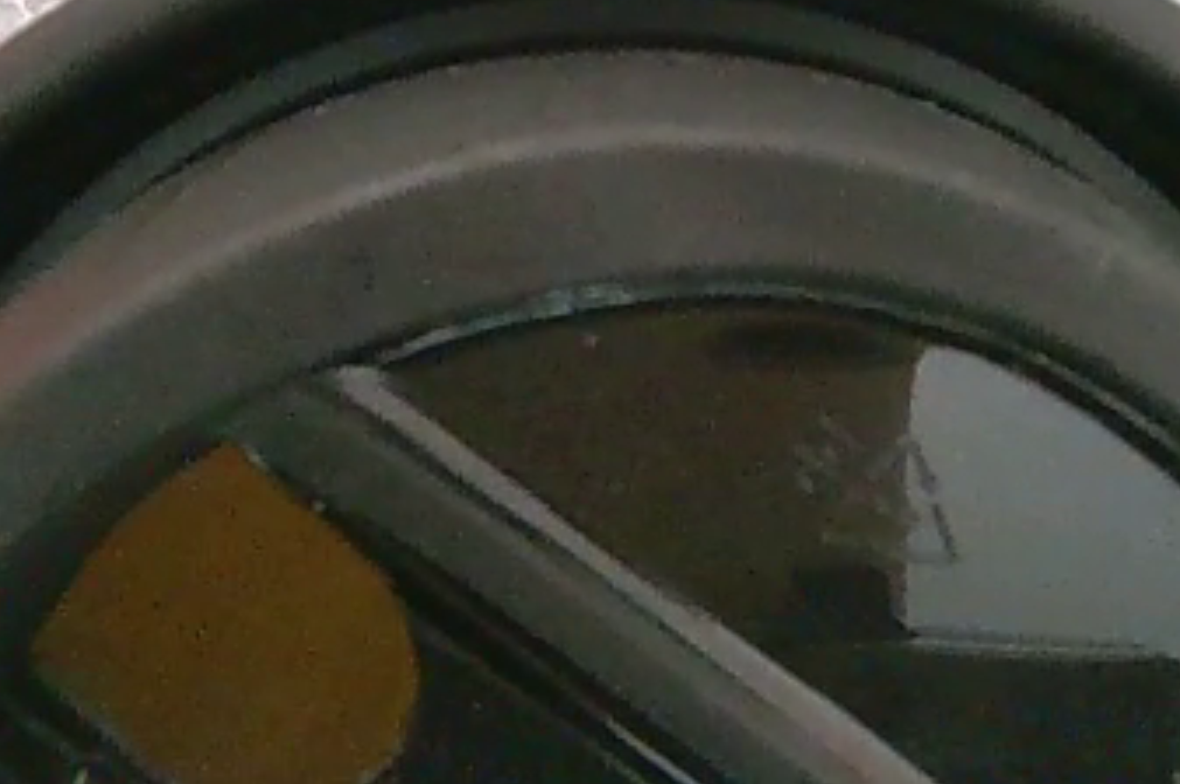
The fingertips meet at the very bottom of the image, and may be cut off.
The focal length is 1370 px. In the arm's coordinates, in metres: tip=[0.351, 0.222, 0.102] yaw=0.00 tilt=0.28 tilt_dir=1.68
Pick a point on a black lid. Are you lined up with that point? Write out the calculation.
Black lid: at (632, 463)
Spot straight below the gripper: (650, 755)
Offset right in the image ≈ 0.000 m
Offset up in the image ≈ 0.027 m
Image right, in the arm's axes = (cos(yaw), sin(yaw)) = (cos(0.00), sin(0.00)) = (1.000, 0.000)
Image up, in the arm's axes = (-sin(yaw), cos(yaw)) = (0.000, 1.000)
Move = offset right × image right + offset up × image up = 0.000 × (1.000, 0.000) + 0.027 × (0.000, 1.000) = (0.000, 0.027) m
New position = tip + move = (0.351, 0.222) + (0.000, 0.027) = (0.351, 0.249) m
Distance to move = √(0.000² + 0.027²) = 0.027 m
Lined up (within 0.02 m)? 0.027 ≥ 0.02, so no
